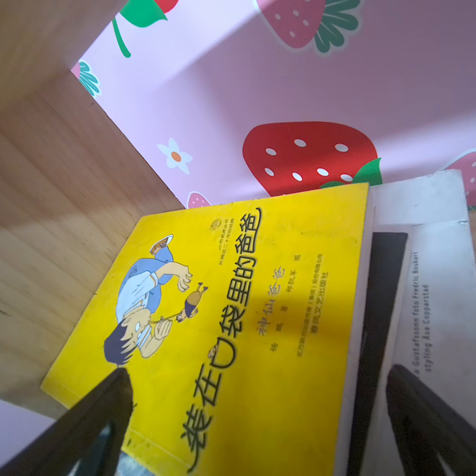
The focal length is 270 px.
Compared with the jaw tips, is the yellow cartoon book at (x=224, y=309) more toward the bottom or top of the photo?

Top

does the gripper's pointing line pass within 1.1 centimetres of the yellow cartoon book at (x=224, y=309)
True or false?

False

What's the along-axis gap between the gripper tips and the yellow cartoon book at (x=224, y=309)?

5.1 centimetres

